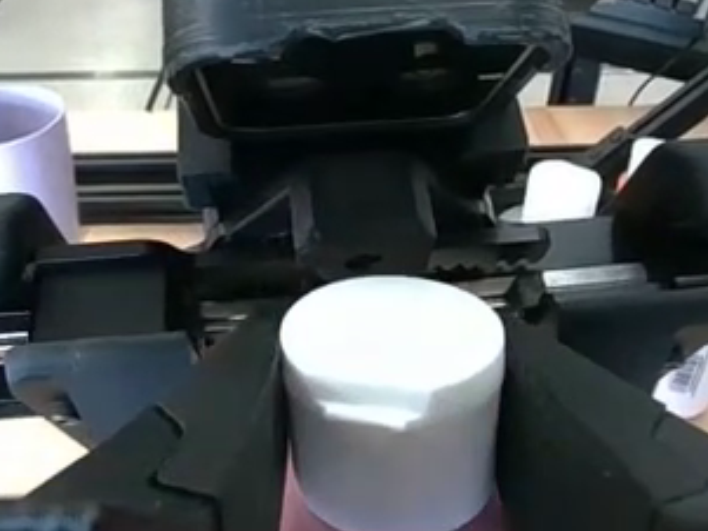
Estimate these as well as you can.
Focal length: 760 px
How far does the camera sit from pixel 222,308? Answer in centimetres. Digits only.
13.7

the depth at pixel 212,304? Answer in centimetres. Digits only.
13.7

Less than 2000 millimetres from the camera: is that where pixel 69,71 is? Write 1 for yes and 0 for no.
0

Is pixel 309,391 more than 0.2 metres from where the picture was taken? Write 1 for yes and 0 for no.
0

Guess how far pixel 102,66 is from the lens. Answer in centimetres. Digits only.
269.7

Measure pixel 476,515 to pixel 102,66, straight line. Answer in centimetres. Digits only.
286.3

